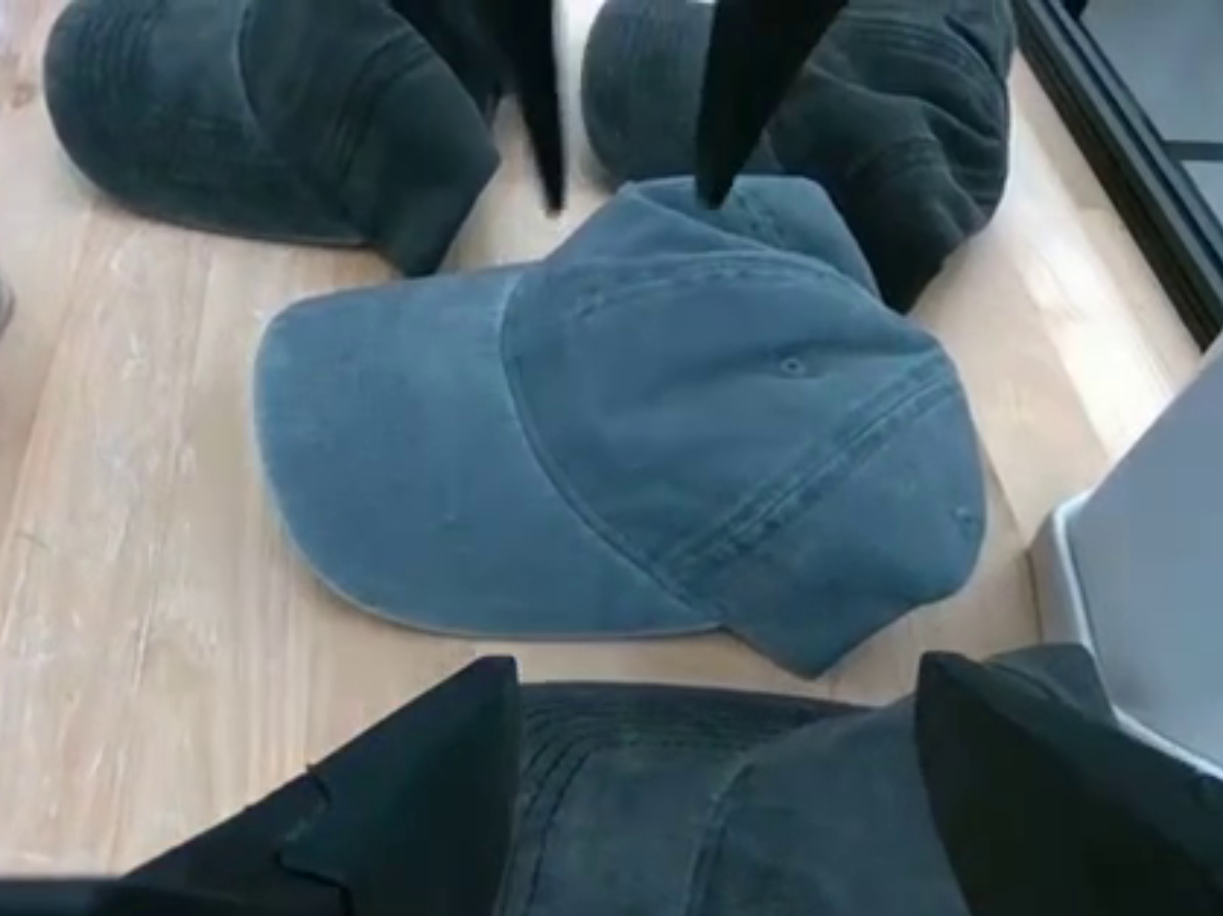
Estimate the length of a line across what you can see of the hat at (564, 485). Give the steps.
Physical size ~ 19.1 cm
Endpoints: (319, 572), (944, 353)
Apparent size = sqrt((944 - 319)**2 + (572 - 353)**2) = 662 px
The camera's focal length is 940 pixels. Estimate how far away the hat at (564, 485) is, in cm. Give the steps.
Distance from the camera = focal length * physical size / apparent size = 940 * 19.1 / 662 = 27.1 cm
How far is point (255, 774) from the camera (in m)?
0.25
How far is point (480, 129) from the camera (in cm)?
33.5
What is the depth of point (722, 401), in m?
0.25
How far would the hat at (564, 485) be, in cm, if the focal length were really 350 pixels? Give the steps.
Distance from the camera = focal length * physical size / apparent size = 350 * 19.1 / 662 = 10.1 cm
